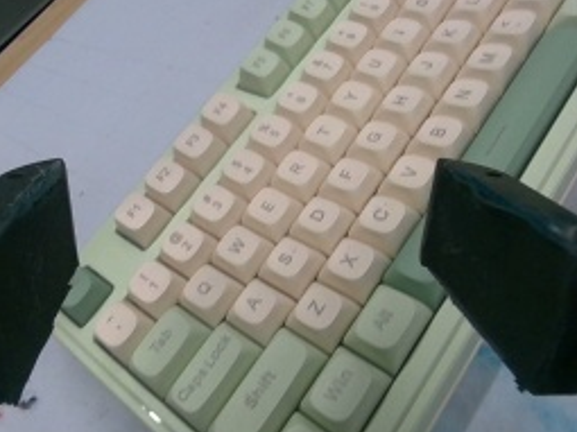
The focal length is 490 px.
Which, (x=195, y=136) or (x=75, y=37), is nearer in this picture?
(x=195, y=136)

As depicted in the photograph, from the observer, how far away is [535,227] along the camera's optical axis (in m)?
0.081

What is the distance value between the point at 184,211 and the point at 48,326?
0.109 metres

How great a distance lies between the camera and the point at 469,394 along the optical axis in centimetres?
15.8

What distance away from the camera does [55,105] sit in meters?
0.322

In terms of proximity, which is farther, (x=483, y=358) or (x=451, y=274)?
(x=483, y=358)

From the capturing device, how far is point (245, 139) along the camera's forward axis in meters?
0.205

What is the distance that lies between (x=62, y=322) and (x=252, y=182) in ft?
0.300

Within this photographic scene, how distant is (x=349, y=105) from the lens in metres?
0.196

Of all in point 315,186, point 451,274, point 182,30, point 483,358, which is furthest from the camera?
point 182,30

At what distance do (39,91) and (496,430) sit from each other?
0.342m

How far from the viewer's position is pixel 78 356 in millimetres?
172

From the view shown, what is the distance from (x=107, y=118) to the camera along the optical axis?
295 millimetres

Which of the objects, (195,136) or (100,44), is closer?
(195,136)

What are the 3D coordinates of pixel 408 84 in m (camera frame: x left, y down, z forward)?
(-0.045, -0.051, 0.198)

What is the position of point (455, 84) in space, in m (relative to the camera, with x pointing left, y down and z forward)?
(-0.060, -0.048, 0.189)

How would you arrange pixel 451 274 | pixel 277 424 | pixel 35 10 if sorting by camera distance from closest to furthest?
pixel 451 274 < pixel 277 424 < pixel 35 10

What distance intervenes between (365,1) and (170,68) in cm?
13.4

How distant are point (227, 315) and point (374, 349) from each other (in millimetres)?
50

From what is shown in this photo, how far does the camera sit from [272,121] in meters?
0.198

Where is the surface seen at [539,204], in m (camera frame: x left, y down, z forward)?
(-0.041, -0.002, 0.087)

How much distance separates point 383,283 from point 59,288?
99 mm

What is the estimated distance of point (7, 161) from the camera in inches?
11.92
